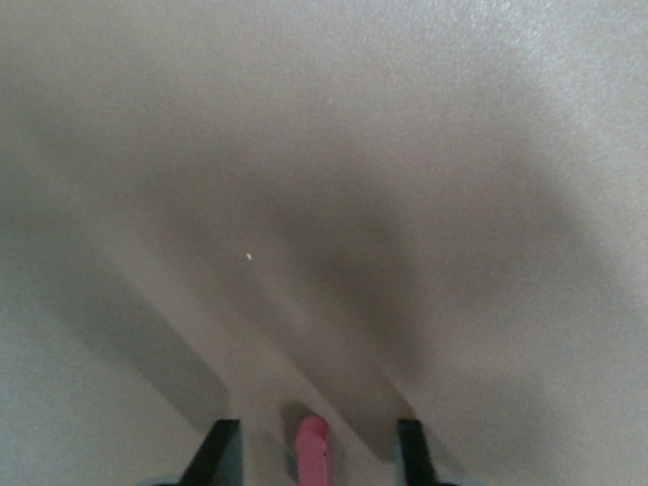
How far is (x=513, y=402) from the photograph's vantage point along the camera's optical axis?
14.7cm

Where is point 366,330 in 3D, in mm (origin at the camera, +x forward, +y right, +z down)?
(149, 12, 24)

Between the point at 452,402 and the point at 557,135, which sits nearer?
the point at 557,135

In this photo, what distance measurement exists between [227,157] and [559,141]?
8.2cm

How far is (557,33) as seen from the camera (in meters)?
0.120

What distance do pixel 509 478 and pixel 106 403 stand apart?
0.123 meters

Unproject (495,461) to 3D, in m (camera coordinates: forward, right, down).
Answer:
(0.153, 0.049, 0.062)

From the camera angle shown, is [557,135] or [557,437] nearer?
[557,135]

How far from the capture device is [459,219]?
0.446 feet

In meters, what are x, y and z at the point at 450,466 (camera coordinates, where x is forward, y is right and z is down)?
(0.156, 0.037, 0.065)

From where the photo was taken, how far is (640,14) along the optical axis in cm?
11.6

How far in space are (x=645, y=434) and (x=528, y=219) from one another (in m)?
0.069

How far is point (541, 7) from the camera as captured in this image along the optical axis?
11.9 centimetres

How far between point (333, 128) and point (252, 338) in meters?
0.063

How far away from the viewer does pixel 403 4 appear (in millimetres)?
125

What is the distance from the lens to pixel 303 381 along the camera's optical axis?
0.157m

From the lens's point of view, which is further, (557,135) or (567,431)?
(567,431)

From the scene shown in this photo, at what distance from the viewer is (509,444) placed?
15.1 centimetres

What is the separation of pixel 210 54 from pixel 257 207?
40mm

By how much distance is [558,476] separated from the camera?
0.495ft

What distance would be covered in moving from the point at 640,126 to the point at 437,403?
8.8 cm
